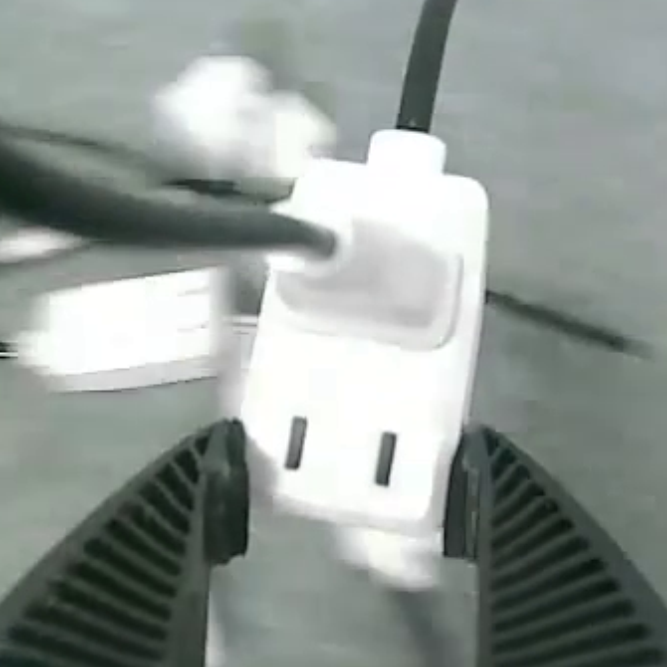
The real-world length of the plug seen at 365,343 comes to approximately 2 inches.
